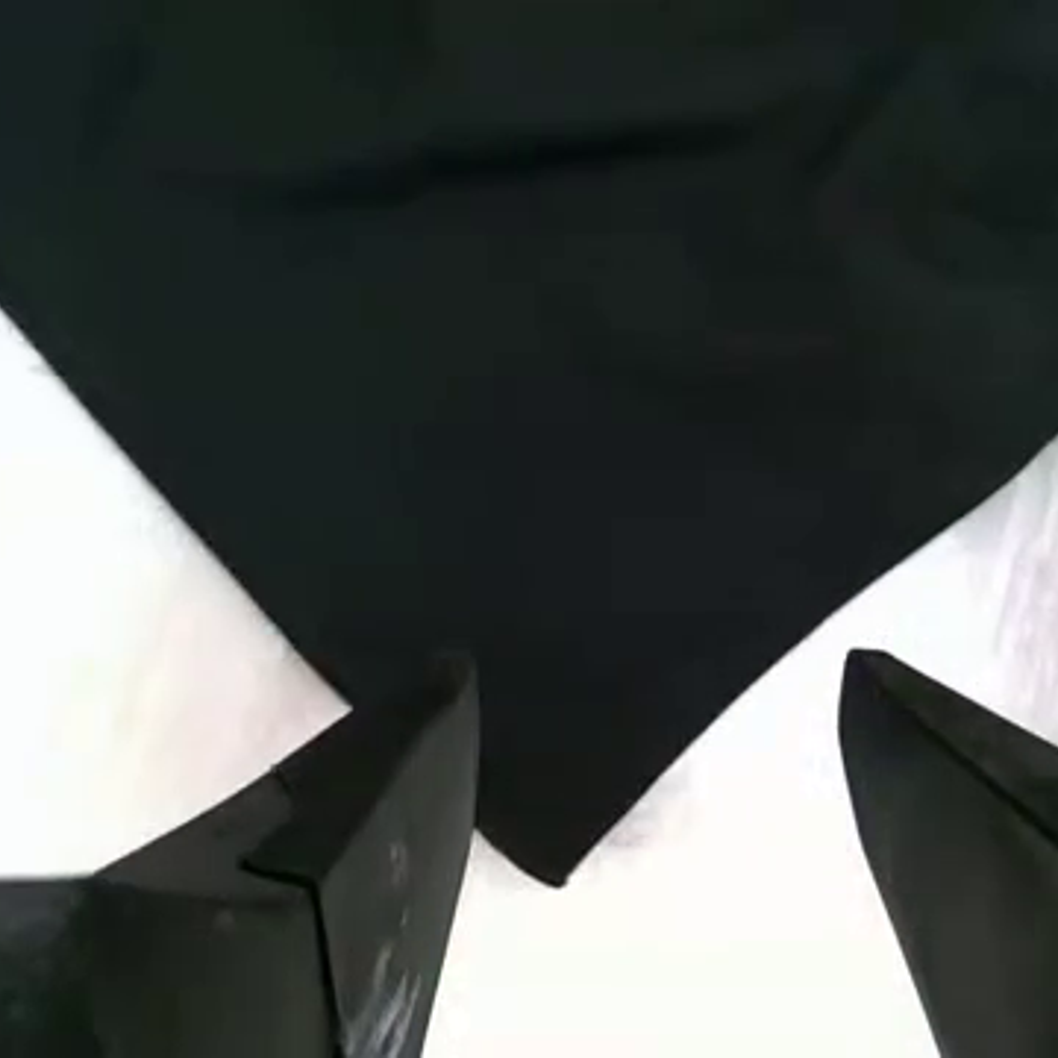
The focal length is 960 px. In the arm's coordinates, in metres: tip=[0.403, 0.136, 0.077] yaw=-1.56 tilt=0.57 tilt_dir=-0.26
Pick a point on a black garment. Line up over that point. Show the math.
Black garment: pixel (568, 307)
Going straight down, the gripper lands at: (558, 704)
Offset right in the picture ~ 0.001 m
Offset up in the picture ~ 0.078 m
Picture right, in the arm's axes = (cos(yaw), sin(yaw)) = (cos(-1.56), sin(-1.56)) = (0.011, -1.000)
Picture up, in the arm's axes = (-sin(yaw), cos(yaw)) = (1.000, 0.011)
Move = offset right * picture right + offset up * picture up = 0.001 * (0.011, -1.000) + 0.078 * (1.000, 0.011) = (0.078, 0.000) m
Goal = tip + move = (0.403, 0.136) + (0.078, 0.000) = (0.481, 0.136) m
Distance to move = sqrt(0.078**2 + 0.000**2) = 0.078 m
Lined up to begin with (within 0.02 m)? 0.078 >= 0.02, so no
